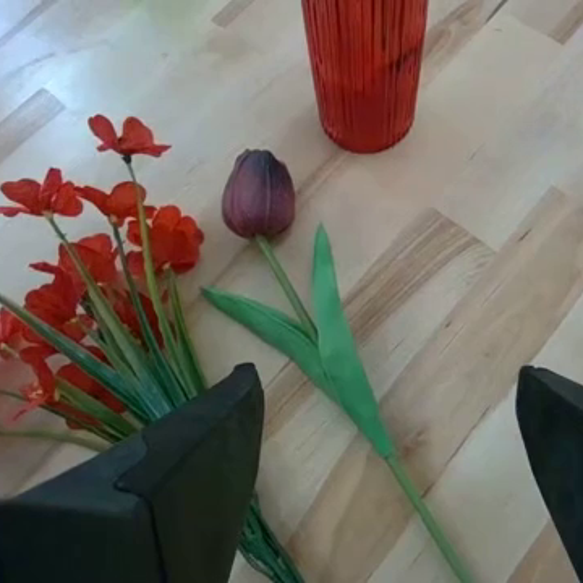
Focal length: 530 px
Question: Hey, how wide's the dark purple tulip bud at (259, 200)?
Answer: Maybe 3.3 cm.

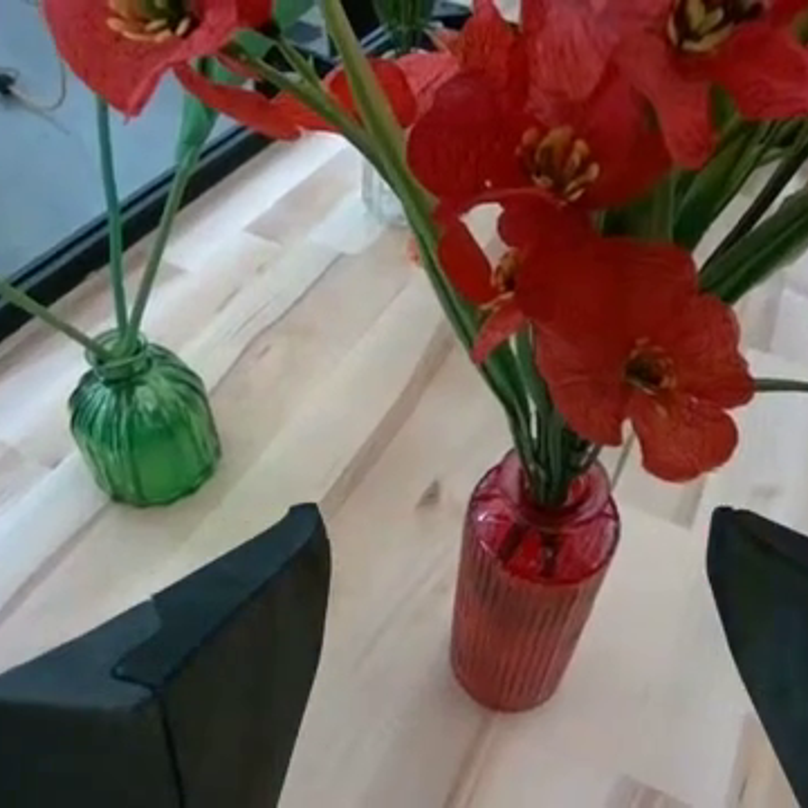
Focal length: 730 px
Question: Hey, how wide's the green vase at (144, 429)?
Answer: Maybe 6.1 cm.

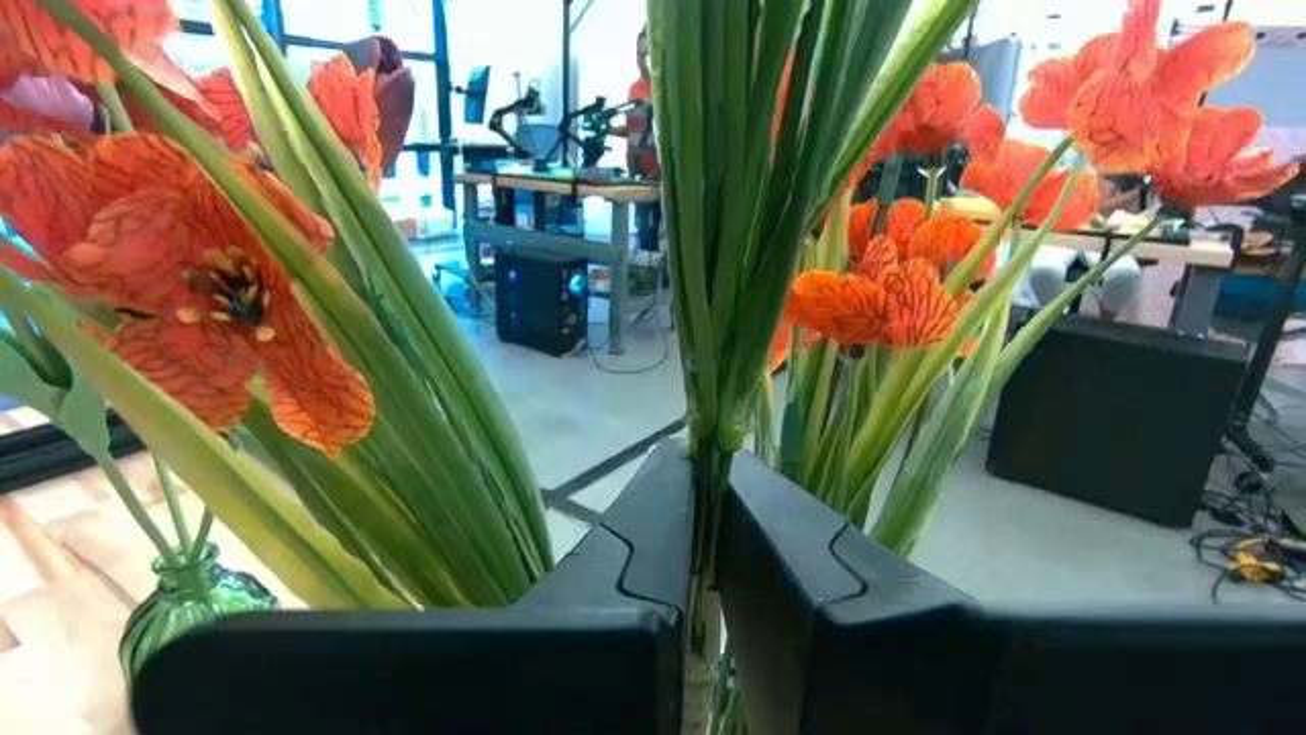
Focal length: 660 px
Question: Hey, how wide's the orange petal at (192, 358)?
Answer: Maybe 1.1 cm.

